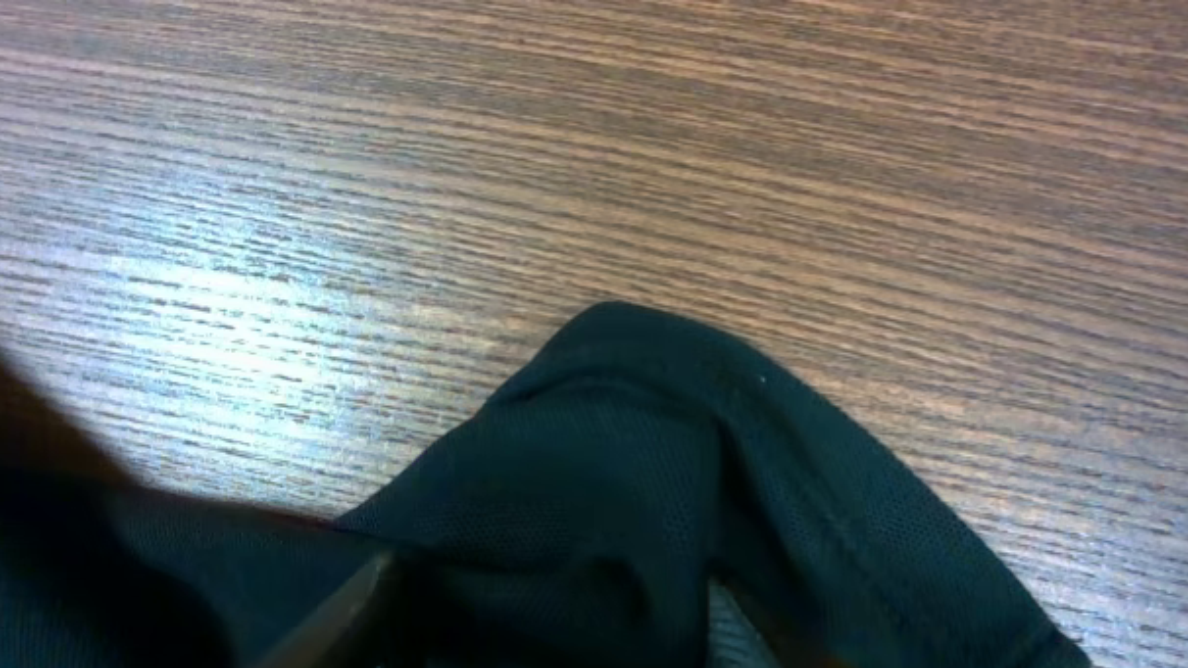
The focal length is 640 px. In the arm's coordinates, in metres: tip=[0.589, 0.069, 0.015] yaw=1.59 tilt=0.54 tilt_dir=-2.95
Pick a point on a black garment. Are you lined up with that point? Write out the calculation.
Black garment: at (653, 473)
Spot straight below the gripper: (563, 577)
Offset right in the picture ≈ 0.013 m
Offset up in the picture ≈ 0.016 m
Picture right, in the arm's axes = (cos(yaw), sin(yaw)) = (cos(1.59), sin(1.59)) = (-0.019, 1.000)
Picture up, in the arm's axes = (-sin(yaw), cos(yaw)) = (-1.000, -0.019)
Move = offset right × picture right + offset up × picture up = 0.013 × (-0.019, 1.000) + 0.016 × (-1.000, -0.019) = (-0.016, 0.013) m
Goal = tip + move = (0.589, 0.069) + (-0.016, 0.013) = (0.573, 0.082) m
Distance to move = √((-0.016)² + 0.013²) = 0.021 m
Lined up (within 0.02 m)? 0.021 ≥ 0.02, so no
